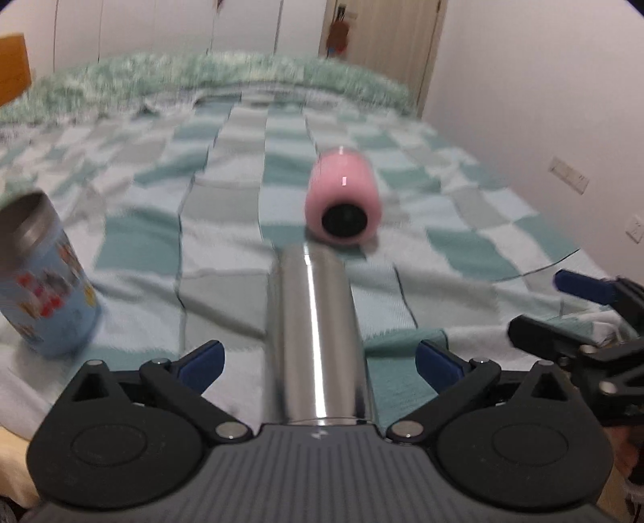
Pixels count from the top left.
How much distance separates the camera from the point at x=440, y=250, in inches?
13.4 inches

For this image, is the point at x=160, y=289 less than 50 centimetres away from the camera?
yes

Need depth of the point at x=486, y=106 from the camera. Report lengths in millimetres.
1544 millimetres

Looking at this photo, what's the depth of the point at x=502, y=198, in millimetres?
492 millimetres

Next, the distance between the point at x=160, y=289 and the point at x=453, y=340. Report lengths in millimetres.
239 millimetres

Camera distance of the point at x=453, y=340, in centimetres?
21.5 centimetres

